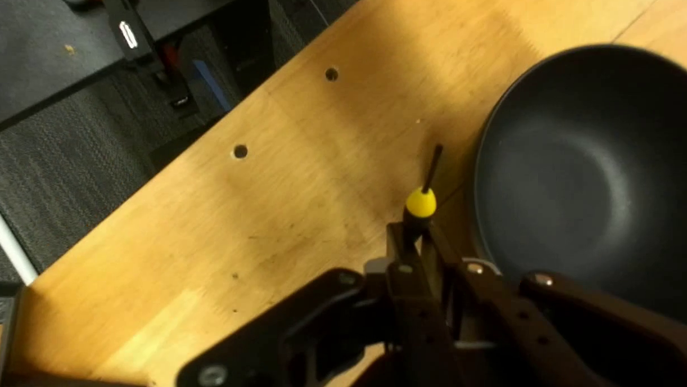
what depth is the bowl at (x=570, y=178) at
0.292 m
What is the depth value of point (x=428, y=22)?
0.290 m
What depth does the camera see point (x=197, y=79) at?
1.128 m
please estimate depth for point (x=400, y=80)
0.286 m
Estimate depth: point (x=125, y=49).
0.291 m
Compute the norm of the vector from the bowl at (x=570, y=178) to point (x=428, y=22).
0.149 m
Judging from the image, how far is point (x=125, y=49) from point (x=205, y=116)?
0.875 m
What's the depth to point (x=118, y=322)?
0.261 m
